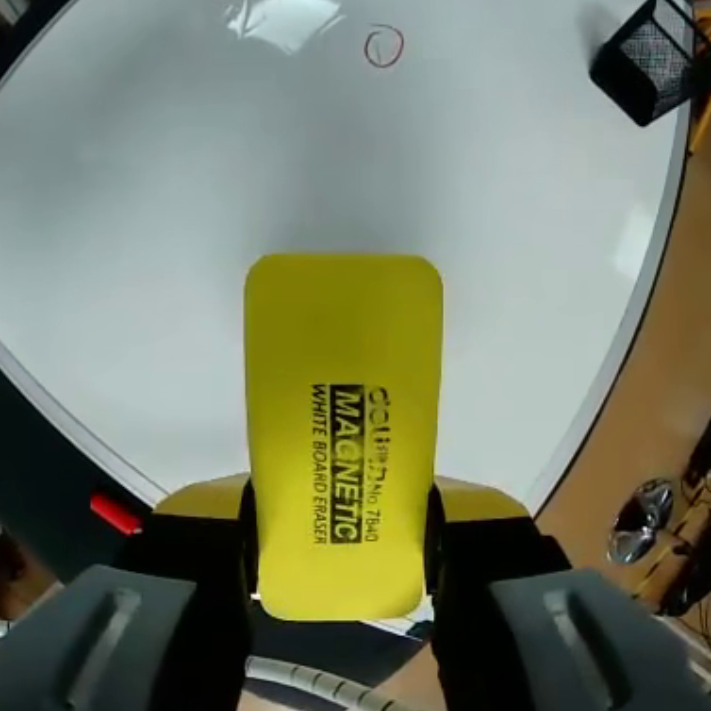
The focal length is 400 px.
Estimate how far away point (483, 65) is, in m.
0.248
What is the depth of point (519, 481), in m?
0.236
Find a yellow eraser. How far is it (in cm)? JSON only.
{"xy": [342, 329], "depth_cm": 9.2}
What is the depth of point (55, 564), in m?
0.218
